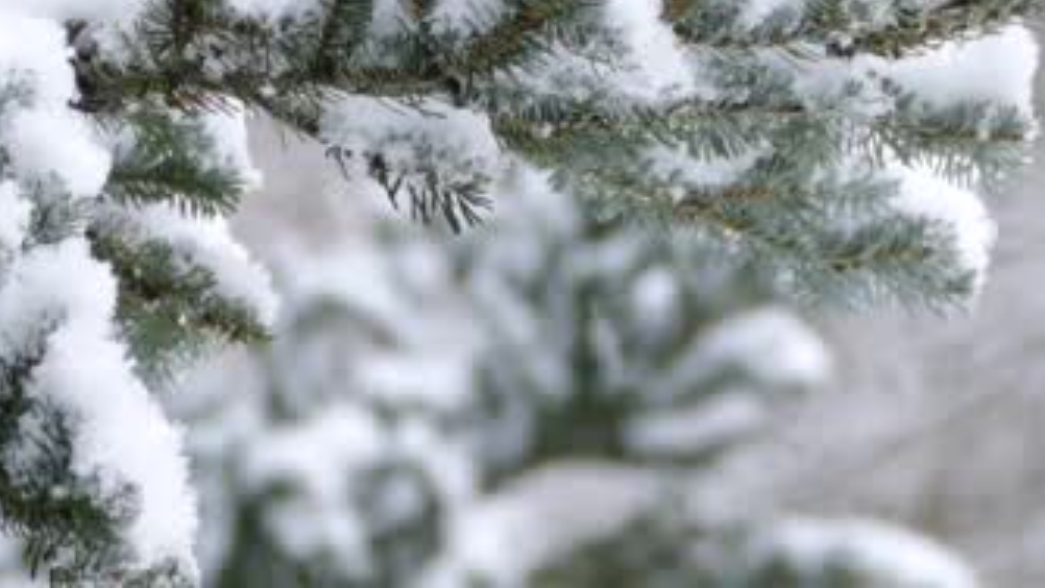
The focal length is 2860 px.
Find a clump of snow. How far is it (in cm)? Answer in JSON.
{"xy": [92, 395], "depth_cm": 95.9}
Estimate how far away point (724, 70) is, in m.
1.054
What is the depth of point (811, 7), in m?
1.034
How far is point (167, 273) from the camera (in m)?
1.165
